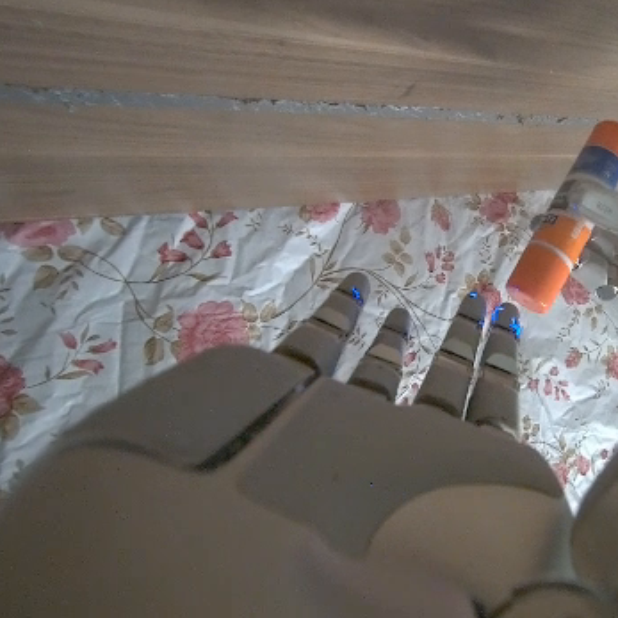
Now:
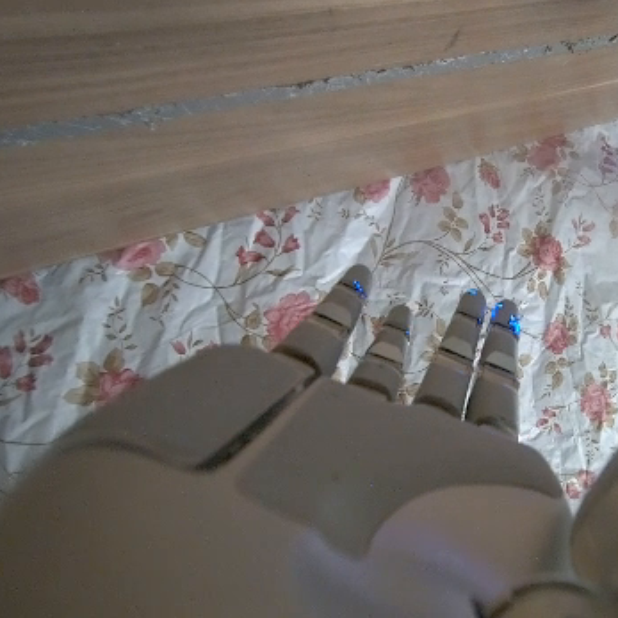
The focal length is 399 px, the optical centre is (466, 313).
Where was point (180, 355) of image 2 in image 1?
[70, 349]
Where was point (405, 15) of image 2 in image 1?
[359, 60]
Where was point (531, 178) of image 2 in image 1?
[480, 228]
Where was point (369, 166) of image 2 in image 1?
[320, 187]
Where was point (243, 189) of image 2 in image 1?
[175, 186]
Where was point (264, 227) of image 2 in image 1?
[195, 227]
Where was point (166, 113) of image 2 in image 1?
[90, 98]
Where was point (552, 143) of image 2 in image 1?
[505, 198]
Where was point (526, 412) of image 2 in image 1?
hidden
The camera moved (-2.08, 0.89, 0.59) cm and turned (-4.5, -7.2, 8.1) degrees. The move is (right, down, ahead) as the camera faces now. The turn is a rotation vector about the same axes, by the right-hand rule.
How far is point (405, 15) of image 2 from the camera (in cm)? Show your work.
In image 1: (359, 60)
Lens distortion: small, but non-square pixels can throw off triangulation
Depth ~ 24.5 cm
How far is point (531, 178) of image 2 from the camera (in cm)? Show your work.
In image 1: (480, 228)
Lens distortion: small, but non-square pixels can throw off triangulation
Depth ~ 64.2 cm
